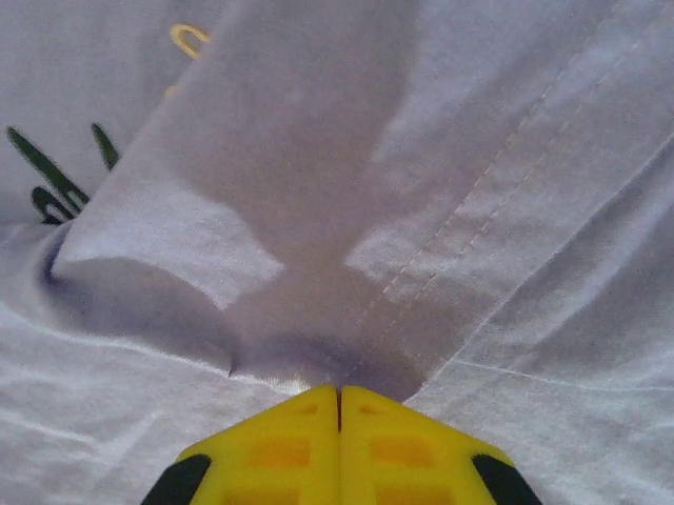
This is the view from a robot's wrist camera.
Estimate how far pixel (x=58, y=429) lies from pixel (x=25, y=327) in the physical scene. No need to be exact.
around 45 millimeters

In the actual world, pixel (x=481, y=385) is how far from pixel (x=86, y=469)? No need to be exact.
around 146 millimeters

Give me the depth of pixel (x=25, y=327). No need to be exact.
around 124 millimeters

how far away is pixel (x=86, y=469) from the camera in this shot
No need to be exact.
around 153 millimeters

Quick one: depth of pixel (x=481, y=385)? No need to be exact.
around 103 millimeters

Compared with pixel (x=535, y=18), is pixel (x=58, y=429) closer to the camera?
nope

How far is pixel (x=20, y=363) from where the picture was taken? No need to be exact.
around 132 millimeters

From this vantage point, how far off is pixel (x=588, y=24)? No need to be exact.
around 70 millimeters

